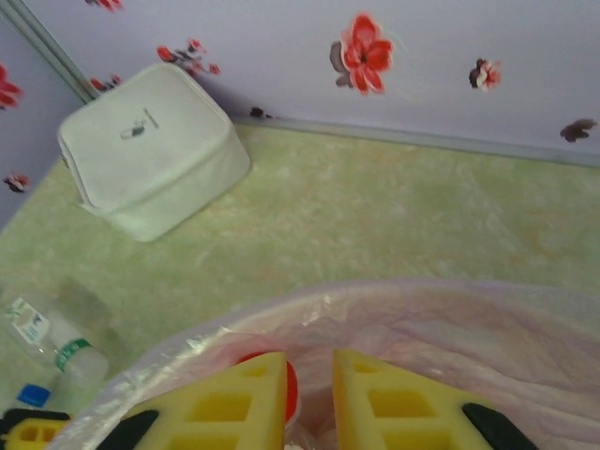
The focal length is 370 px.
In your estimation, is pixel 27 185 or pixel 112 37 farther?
pixel 27 185

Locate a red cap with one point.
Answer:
[292, 389]

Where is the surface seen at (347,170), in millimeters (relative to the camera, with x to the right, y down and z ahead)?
(66, -82, 540)

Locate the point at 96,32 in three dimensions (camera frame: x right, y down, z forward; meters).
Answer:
(-0.358, -0.335, 0.625)

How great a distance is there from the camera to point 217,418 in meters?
0.075

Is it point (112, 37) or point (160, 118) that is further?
point (112, 37)

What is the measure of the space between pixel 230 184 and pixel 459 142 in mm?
347

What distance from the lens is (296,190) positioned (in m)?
0.540

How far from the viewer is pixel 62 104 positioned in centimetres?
74.2

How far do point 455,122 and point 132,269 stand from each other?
0.514 m

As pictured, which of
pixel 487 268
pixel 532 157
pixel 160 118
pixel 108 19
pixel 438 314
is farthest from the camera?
pixel 108 19

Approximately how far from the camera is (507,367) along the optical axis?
135 millimetres

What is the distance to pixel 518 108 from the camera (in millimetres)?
473

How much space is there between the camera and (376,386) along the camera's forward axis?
7.5 centimetres

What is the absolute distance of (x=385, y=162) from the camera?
0.533 meters

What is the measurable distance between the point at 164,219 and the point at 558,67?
0.534m

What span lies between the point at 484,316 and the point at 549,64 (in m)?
0.423

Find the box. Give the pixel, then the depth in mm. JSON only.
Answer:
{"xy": [151, 151], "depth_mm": 514}

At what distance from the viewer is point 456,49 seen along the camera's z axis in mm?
437
